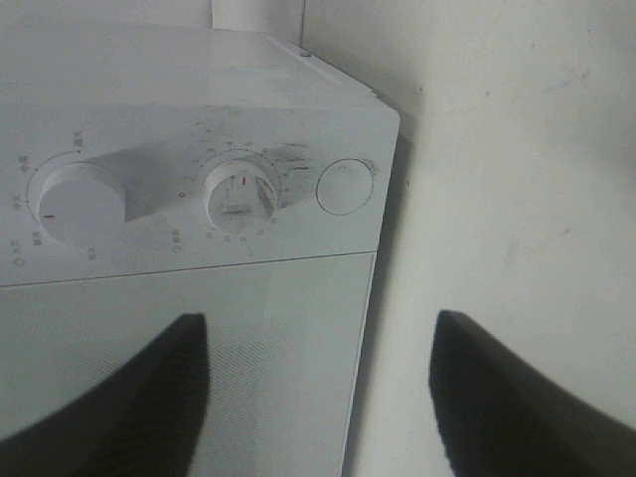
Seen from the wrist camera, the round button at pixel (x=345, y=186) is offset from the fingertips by 2.0 cm right.
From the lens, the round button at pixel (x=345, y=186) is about 28.8 cm away.
